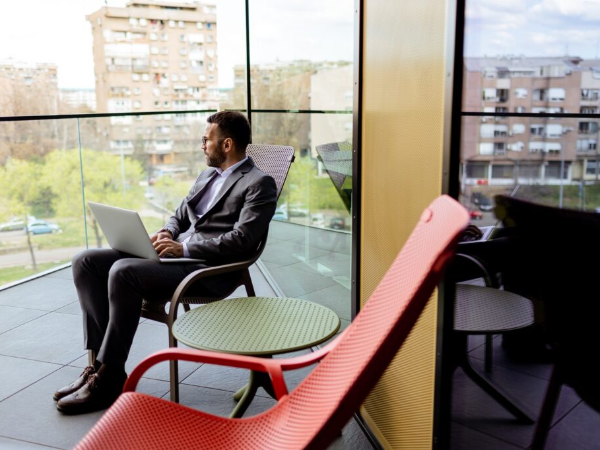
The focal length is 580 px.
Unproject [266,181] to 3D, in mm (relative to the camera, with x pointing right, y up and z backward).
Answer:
(-158, 203, -2747)

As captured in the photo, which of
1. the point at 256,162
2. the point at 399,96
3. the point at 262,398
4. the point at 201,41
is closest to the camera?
the point at 399,96

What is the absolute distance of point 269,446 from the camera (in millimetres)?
1365

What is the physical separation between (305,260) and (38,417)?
1865mm

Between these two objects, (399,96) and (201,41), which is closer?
(399,96)

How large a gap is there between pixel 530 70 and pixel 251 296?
5.31 ft

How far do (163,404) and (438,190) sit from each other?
3.01 ft

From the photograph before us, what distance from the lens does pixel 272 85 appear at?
4.19 m

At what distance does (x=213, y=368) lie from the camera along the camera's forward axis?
2939 millimetres

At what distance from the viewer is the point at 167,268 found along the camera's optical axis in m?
2.57

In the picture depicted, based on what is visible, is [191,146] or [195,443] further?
[191,146]

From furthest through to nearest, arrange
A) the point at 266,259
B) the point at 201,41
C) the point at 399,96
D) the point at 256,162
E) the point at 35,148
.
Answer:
1. the point at 201,41
2. the point at 35,148
3. the point at 266,259
4. the point at 256,162
5. the point at 399,96

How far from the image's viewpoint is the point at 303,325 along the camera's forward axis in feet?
6.80

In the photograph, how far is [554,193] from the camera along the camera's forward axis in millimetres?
1229

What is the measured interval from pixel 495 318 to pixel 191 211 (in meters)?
1.90

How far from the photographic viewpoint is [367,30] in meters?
2.16

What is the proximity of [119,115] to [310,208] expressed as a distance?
1.48 m

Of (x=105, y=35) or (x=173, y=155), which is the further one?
(x=105, y=35)

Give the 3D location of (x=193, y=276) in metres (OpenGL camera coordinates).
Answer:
(-0.43, -0.21, -2.36)

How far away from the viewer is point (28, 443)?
2262 mm

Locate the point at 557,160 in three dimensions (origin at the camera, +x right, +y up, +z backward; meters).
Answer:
(0.54, 0.14, -1.22)

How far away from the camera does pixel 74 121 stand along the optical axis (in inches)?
174

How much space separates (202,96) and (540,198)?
20250 millimetres
